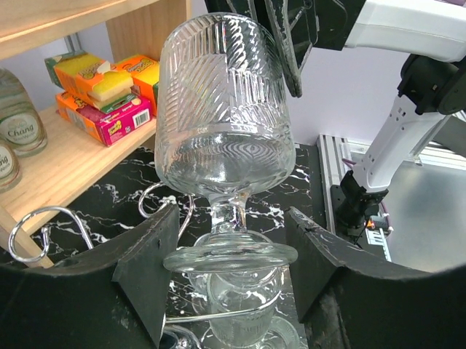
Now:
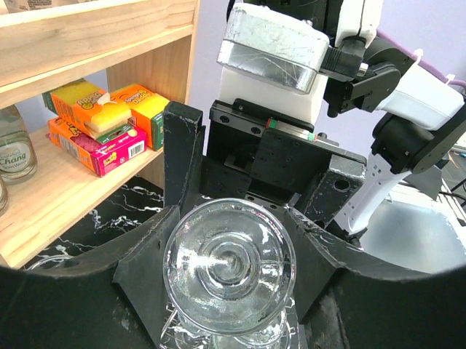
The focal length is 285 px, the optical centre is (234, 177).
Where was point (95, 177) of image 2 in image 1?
[102, 147]
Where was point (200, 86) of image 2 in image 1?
hidden
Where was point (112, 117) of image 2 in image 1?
[113, 85]
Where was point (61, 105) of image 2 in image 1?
[64, 78]
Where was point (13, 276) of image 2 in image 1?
on the gripper
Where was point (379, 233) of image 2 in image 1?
[409, 198]
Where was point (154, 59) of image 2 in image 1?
[153, 26]
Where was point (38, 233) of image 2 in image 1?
[49, 200]
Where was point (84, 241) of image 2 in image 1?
[103, 214]
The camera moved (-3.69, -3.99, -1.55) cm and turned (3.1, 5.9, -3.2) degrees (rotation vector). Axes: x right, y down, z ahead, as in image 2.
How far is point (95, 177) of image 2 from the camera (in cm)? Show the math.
In image 1: (102, 147)
Lens distortion: small
With the camera's turn undone = (102, 147) rotated by (-3.1, -5.9, 3.2) degrees = (67, 153)
Disparity in x = 67 − 95 = -28 px
Pixels from centre = 67 − 234 = -167 px
Depth = (focal length × move right − pixels from centre × move ahead) ÷ disparity = (285 × (-3.69) − (-167) × (-1.55)) ÷ (-28) = (-1051.65 − 258.85) ÷ (-28) = -1310.5 ÷ (-28) = 46.8 cm
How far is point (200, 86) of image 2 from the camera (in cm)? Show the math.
In image 1: hidden, so can't triangulate
Estimated depth ≈ 74.6 cm
